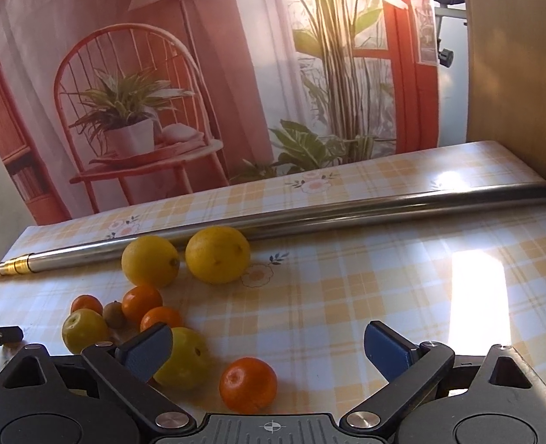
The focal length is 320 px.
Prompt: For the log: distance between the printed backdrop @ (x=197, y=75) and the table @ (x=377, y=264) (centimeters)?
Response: approx. 55.8 cm

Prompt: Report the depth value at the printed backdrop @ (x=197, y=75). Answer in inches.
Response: approx. 25.0 in

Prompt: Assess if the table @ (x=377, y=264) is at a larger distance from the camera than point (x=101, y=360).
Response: yes

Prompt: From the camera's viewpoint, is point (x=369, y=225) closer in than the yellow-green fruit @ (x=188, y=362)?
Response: no

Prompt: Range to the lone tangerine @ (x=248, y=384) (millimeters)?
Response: approx. 187 mm

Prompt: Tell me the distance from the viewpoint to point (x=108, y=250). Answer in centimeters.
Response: approx. 36.1 cm

